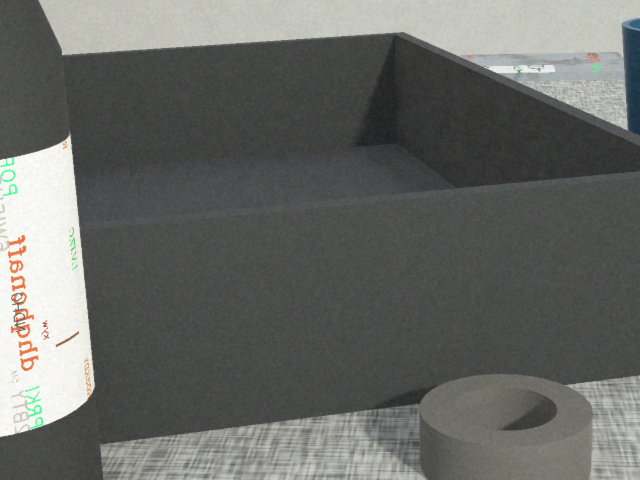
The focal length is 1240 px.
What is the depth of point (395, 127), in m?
0.822
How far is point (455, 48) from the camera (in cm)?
320.4
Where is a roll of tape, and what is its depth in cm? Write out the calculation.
Pixel: (507, 410)
Edges: (420, 427), (592, 427)
Apparent size = 592 - 420 = 172 px
True size: about 5.2 cm
Distance from the camera = focal length * true size / apparent size = 1240 * 5.2 / 172 = 37.5 cm
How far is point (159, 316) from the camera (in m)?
0.409
